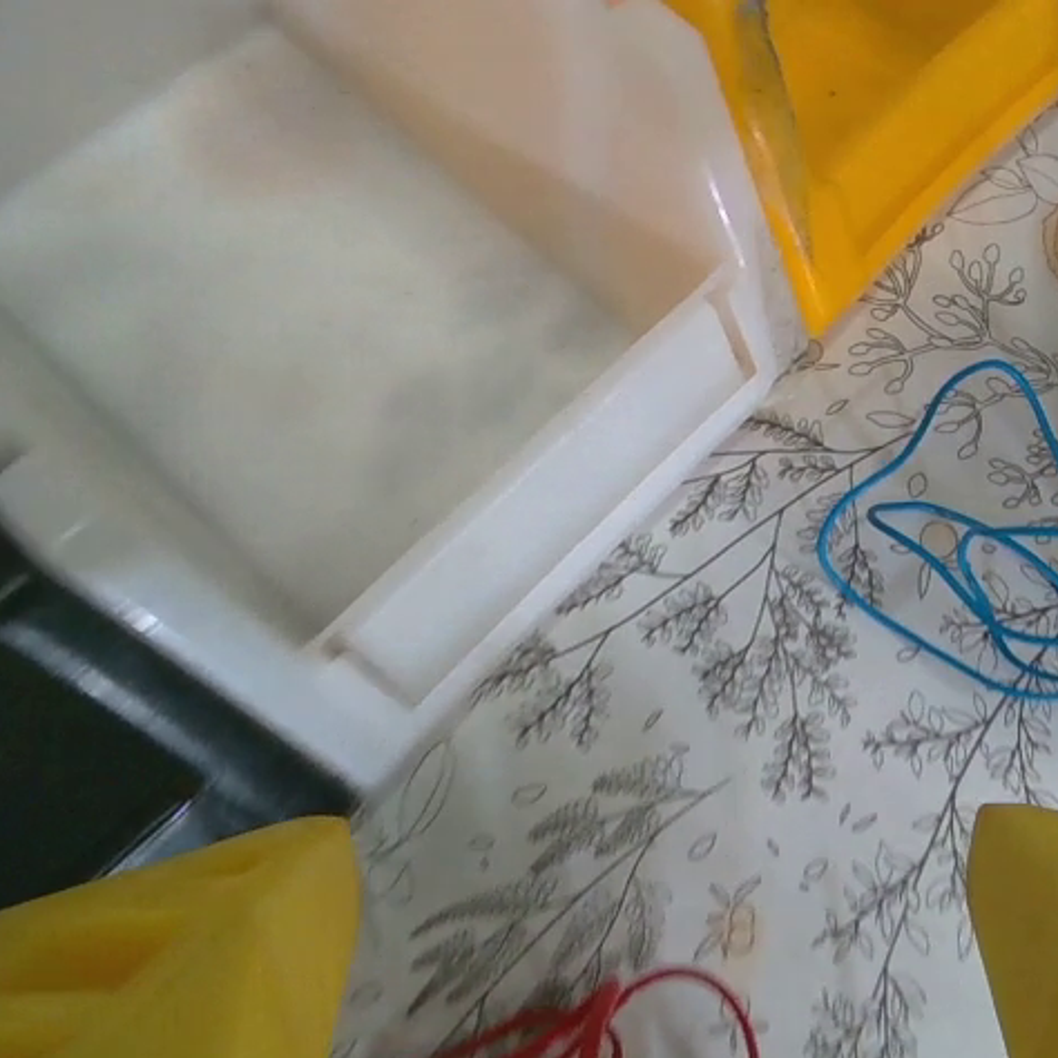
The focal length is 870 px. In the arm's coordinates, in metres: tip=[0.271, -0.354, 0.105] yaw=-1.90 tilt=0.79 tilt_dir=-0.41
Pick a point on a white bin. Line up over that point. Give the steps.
White bin: pixel (340, 313)
Going straight down, the gripper lands at: (625, 848)
Offset right in the image ~ -0.066 m
Offset up in the image ~ 0.119 m
Image right, in the arm's axes = (cos(yaw), sin(yaw)) = (cos(-1.90), sin(-1.90)) = (-0.323, -0.946)
Image up, in the arm's axes = (-sin(yaw), cos(yaw)) = (0.946, -0.323)
Move = offset right * image right + offset up * image up = -0.066 * (-0.323, -0.946) + 0.119 * (0.946, -0.323) = (0.134, 0.024) m
Target = tip + move = (0.271, -0.354) + (0.134, 0.024) = (0.405, -0.330) m
Distance to move = sqrt(0.134**2 + 0.024**2) = 0.136 m
Lined up to begin with (within 0.02 m)? 0.136 >= 0.02, so no
